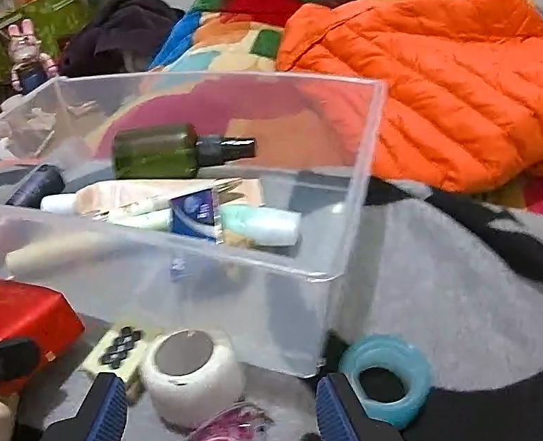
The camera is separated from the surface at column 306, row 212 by 0.265 metres.
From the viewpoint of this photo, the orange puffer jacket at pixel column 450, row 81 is 0.436 metres away.
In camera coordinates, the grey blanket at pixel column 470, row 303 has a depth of 0.201 metres.
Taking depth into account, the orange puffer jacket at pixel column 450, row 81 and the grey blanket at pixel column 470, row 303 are 0.324 metres apart.
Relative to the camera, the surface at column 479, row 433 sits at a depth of 0.151 metres.
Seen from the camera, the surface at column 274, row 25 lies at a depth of 0.731 metres.
